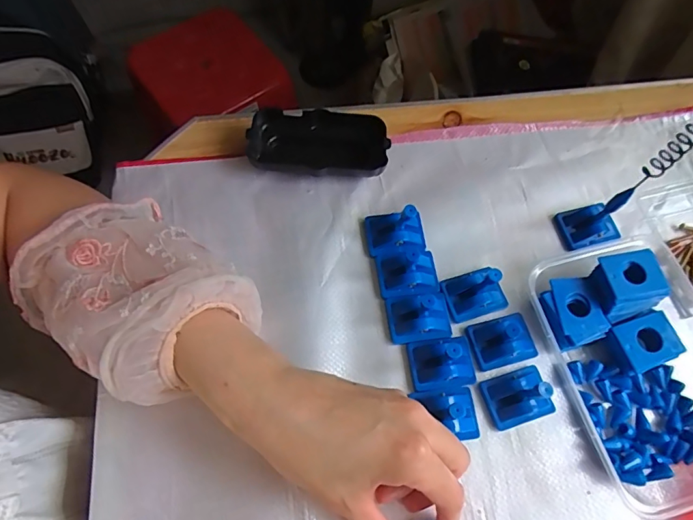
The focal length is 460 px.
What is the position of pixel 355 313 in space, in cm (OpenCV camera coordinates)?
(0.7, 3.9, 34.0)

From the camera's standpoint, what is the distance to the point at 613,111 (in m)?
0.432

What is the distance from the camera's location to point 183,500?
28.4 centimetres

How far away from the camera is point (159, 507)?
0.283 metres

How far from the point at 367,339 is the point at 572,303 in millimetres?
150

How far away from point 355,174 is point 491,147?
12.8 cm

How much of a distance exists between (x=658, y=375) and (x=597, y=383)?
0.145 ft

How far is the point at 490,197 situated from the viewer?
385mm

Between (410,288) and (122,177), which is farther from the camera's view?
(122,177)

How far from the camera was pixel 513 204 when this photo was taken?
0.384 metres

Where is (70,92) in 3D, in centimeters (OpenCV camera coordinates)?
(-65.6, -39.7, 109.5)

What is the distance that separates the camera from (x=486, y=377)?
329mm

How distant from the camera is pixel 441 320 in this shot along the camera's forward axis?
0.335 meters

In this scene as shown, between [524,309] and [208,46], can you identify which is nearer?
[524,309]

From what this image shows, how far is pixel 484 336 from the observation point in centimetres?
33.1

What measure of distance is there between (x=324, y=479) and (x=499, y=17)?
113.2 cm

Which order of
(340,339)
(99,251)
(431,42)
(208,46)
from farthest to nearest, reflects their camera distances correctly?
(431,42), (208,46), (340,339), (99,251)

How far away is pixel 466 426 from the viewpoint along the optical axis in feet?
1.009

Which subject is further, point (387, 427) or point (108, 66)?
point (108, 66)

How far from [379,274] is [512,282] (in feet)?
0.348

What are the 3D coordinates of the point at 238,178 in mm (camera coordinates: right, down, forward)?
(-89, -68, 382)

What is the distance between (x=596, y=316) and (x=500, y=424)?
104 millimetres

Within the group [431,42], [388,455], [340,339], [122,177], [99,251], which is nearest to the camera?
[388,455]
